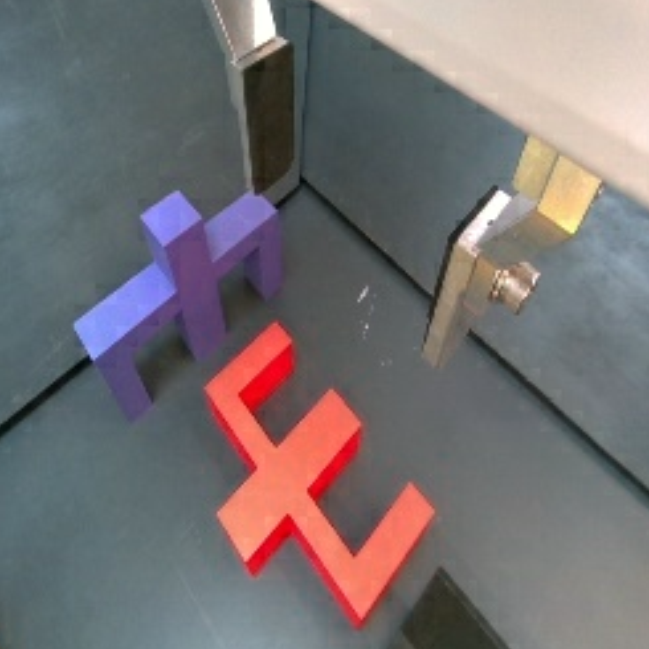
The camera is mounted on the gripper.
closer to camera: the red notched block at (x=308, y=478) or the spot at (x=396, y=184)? the red notched block at (x=308, y=478)
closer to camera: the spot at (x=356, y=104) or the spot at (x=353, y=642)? the spot at (x=353, y=642)
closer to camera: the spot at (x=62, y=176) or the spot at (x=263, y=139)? the spot at (x=263, y=139)
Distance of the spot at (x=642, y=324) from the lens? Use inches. 11 inches
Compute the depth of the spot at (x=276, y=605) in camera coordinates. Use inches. 10 inches
